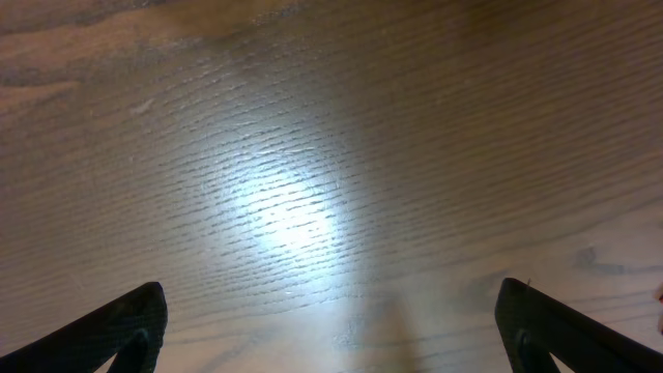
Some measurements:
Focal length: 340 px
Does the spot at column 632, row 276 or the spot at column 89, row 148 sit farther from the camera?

the spot at column 632, row 276

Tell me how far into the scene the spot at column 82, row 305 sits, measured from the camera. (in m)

0.211 m

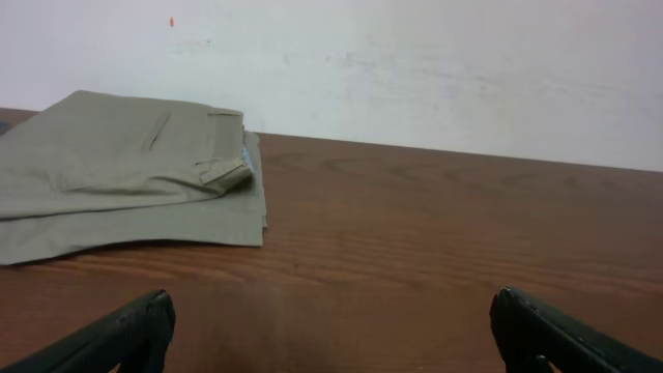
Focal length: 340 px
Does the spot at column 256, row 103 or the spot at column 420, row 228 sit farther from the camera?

the spot at column 256, row 103

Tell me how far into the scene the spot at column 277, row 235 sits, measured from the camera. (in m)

0.376 m

